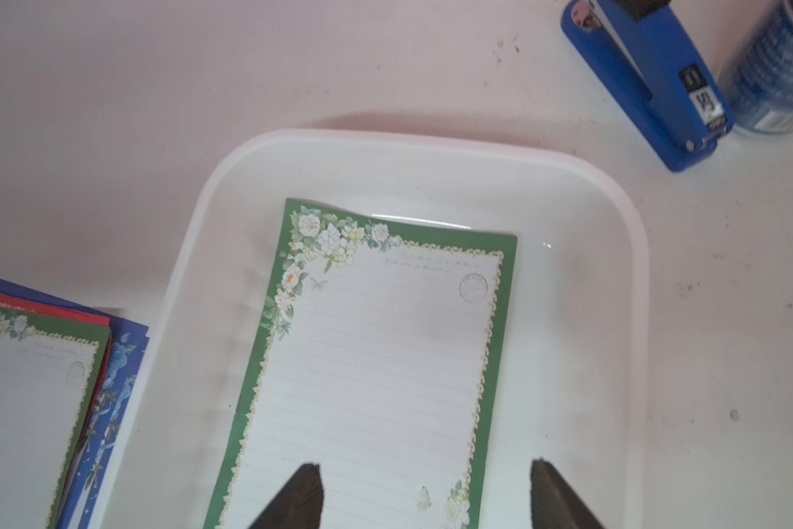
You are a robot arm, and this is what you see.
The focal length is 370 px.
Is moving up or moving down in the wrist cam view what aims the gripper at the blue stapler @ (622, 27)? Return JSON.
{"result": "up"}

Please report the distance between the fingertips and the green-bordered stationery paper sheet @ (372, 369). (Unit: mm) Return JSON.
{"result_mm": 163}

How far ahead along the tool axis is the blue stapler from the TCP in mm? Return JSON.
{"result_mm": 234}

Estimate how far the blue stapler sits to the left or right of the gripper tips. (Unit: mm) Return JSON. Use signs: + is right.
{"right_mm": 131}

